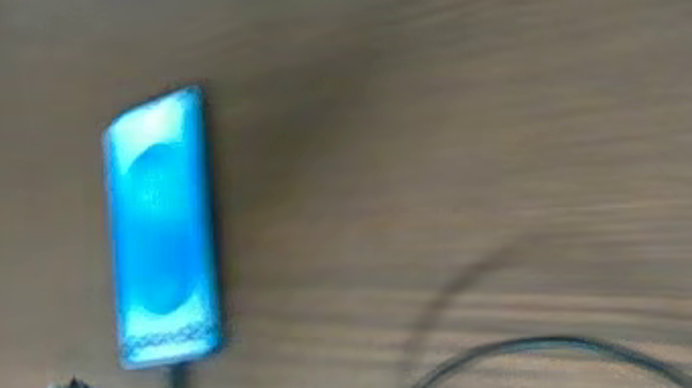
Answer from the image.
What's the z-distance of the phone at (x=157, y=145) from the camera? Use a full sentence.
The depth at the phone at (x=157, y=145) is 405 millimeters.

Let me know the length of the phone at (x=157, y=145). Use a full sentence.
The longest visible dimension of the phone at (x=157, y=145) is 158 millimeters.

